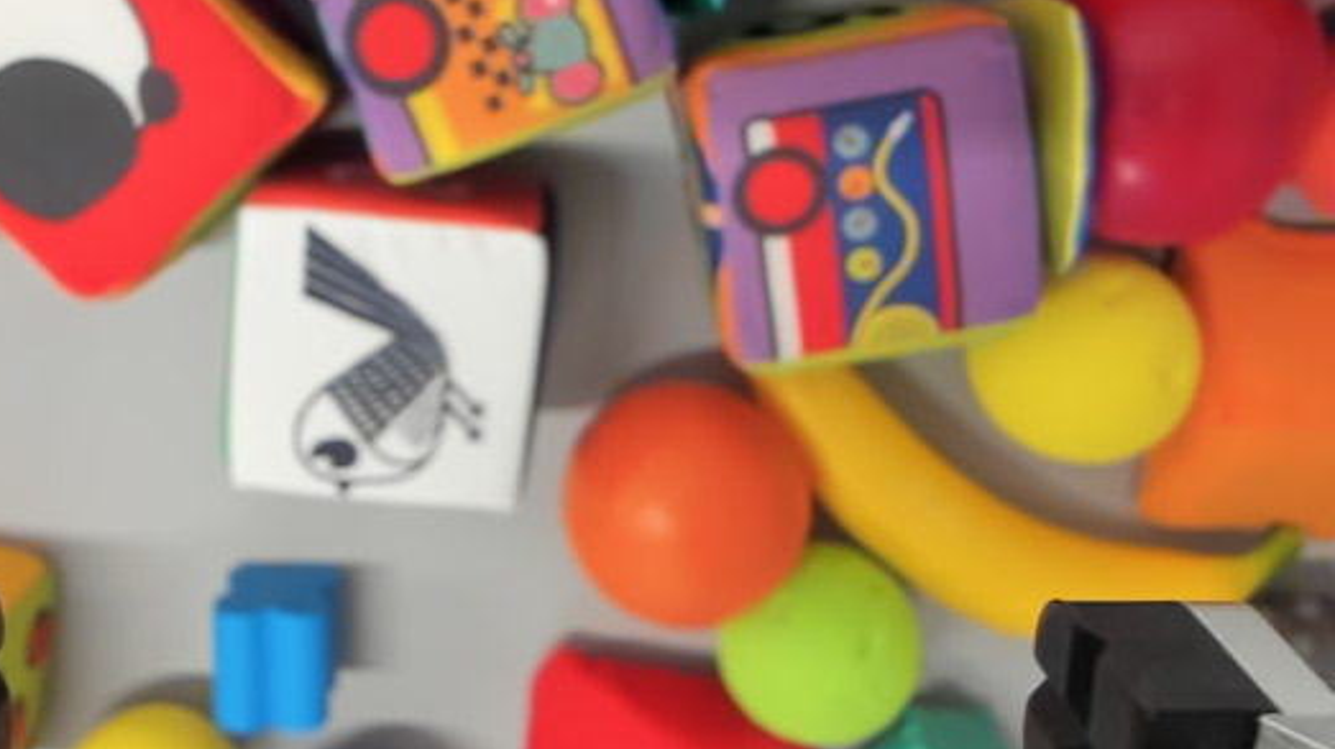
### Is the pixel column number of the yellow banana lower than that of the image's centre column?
No

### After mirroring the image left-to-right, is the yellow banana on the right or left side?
Left

